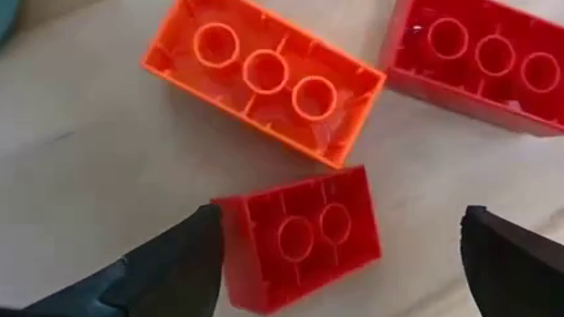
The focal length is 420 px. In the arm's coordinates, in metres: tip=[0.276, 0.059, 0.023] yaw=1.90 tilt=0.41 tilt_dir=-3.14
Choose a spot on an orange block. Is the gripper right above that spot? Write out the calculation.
Orange block: pixel (265, 70)
Where the gripper would land: (332, 216)
Error right in the picture ≈ -0.020 m
Error up in the picture ≈ 0.043 m
Picture right, in the arm's axes = (cos(yaw), sin(yaw)) = (cos(1.90), sin(1.90)) = (-0.323, 0.946)
Picture up, in the arm's axes = (-sin(yaw), cos(yaw)) = (-0.946, -0.323)
Move = error right × picture right + error up × picture up = -0.020 × (-0.323, 0.946) + 0.043 × (-0.946, -0.323) = (-0.034, -0.033) m
Goal = tip + move = (0.276, 0.059) + (-0.034, -0.033) = (0.242, 0.026) m
Distance to move = √((-0.034)² + (-0.033)²) = 0.047 m
Lined up (within 0.02 m)? 0.047 ≥ 0.02, so no
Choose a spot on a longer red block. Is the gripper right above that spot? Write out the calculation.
Longer red block: pixel (489, 49)
Where the gripper would land: (332, 216)
Error right in the picture ≈ 0.052 m
Error up in the picture ≈ 0.052 m
Picture right, in the arm's axes = (cos(yaw), sin(yaw)) = (cos(1.90), sin(1.90)) = (-0.323, 0.946)
Picture up, in the arm's axes = (-sin(yaw), cos(yaw)) = (-0.946, -0.323)
Move = error right × picture right + error up × picture up = 0.052 × (-0.323, 0.946) + 0.052 × (-0.946, -0.323) = (-0.066, 0.032) m
Goal = tip + move = (0.276, 0.059) + (-0.066, 0.032) = (0.210, 0.091) m
Distance to move = √((-0.066)² + 0.032²) = 0.073 m
Lined up (within 0.02 m)? 0.073 ≥ 0.02, so no
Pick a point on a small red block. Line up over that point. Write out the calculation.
Small red block: pixel (300, 231)
Where the gripper would land: (332, 216)
Error right in the picture ≈ -0.010 m
Error up in the picture ≈ -0.004 m
Picture right, in the arm's axes = (cos(yaw), sin(yaw)) = (cos(1.90), sin(1.90)) = (-0.323, 0.946)
Picture up, in the arm's axes = (-sin(yaw), cos(yaw)) = (-0.946, -0.323)
Move = error right × picture right + error up × picture up = -0.010 × (-0.323, 0.946) + (-0.004) × (-0.946, -0.323) = (0.007, -0.008) m
Goal = tip + move = (0.276, 0.059) + (0.007, -0.008) = (0.283, 0.051) m
Distance to move = √(0.007² + (-0.008)²) = 0.011 m
Lined up to begin with (within 0.02 m)? 0.011 < 0.02, so yes
